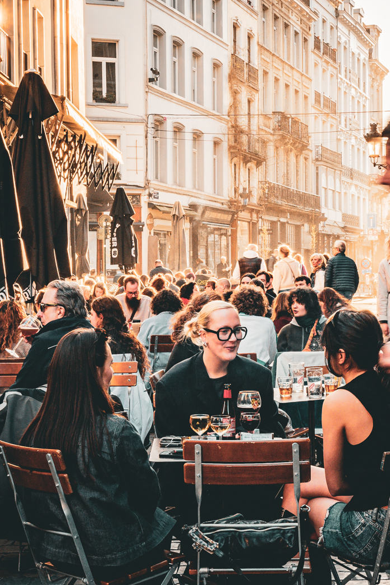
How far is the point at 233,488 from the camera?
197 inches

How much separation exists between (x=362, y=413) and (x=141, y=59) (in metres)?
34.4

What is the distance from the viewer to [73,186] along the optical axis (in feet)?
78.2

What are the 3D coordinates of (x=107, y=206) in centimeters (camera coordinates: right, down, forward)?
(-266, -262, 2978)

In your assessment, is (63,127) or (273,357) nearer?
(273,357)

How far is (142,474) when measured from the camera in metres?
4.25

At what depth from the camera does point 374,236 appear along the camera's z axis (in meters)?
74.5

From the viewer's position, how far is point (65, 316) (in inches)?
264

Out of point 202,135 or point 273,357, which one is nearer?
point 273,357

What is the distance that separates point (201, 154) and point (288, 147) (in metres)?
15.0

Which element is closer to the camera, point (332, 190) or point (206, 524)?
point (206, 524)

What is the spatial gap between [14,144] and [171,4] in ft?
101

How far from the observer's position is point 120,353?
25.4 feet

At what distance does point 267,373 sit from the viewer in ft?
19.1

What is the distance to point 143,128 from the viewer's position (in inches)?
1467

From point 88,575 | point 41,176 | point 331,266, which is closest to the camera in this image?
point 88,575

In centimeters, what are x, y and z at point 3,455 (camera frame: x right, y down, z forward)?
(-87, 74, 446)

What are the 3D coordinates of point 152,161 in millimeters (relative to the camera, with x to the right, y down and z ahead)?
(-1659, -5126, 38249)

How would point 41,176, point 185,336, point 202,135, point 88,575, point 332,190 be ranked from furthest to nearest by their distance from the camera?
1. point 332,190
2. point 202,135
3. point 41,176
4. point 185,336
5. point 88,575

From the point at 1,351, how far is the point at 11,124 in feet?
38.8

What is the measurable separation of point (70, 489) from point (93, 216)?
30.6 meters

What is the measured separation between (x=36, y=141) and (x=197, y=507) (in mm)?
7104

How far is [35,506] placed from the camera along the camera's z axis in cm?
429
